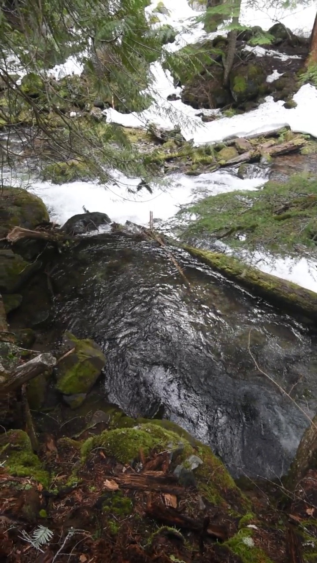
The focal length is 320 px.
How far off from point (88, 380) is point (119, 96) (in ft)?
13.4

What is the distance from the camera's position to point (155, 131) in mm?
4910

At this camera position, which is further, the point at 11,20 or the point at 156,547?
the point at 11,20

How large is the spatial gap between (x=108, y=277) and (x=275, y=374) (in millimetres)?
4005

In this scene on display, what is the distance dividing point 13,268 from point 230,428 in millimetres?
5022

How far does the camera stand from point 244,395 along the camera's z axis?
195 inches

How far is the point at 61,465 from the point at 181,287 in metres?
4.51

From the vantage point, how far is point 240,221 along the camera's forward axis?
15.5 ft

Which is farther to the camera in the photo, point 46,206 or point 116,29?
point 46,206

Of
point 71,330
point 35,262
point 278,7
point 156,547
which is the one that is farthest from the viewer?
point 278,7

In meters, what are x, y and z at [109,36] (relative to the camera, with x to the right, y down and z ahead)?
(-0.61, -3.07, 3.94)

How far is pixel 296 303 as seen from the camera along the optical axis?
237 inches

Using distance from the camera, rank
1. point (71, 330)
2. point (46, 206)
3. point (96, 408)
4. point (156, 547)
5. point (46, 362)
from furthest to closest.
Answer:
1. point (46, 206)
2. point (71, 330)
3. point (96, 408)
4. point (46, 362)
5. point (156, 547)

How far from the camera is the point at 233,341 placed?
573cm

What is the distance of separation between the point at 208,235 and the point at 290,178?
3400mm

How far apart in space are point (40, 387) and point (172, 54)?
5.11 m

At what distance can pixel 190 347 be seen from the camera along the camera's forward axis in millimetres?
5684

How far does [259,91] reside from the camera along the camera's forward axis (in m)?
15.6

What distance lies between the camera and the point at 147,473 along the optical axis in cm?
251

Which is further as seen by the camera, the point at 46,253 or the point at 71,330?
the point at 46,253

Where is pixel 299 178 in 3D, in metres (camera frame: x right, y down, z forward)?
(1.97, -1.44, 4.41)

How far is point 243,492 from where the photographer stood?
3496mm

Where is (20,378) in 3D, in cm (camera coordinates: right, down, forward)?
(-142, 99, 323)
